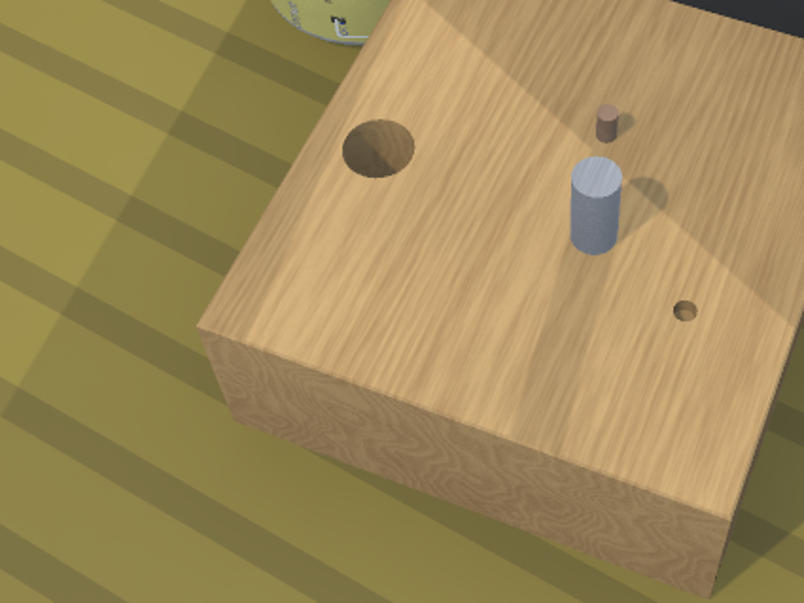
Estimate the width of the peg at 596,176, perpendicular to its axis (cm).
1 cm
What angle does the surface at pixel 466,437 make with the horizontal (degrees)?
90 deg
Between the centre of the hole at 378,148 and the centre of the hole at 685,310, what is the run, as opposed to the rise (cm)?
7 cm
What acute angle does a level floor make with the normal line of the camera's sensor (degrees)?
59 deg
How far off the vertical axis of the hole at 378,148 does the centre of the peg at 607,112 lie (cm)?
5 cm
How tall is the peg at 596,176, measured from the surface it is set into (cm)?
2 cm
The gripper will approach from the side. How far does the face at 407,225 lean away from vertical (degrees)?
90 deg
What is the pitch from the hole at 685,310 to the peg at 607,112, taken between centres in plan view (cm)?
4 cm
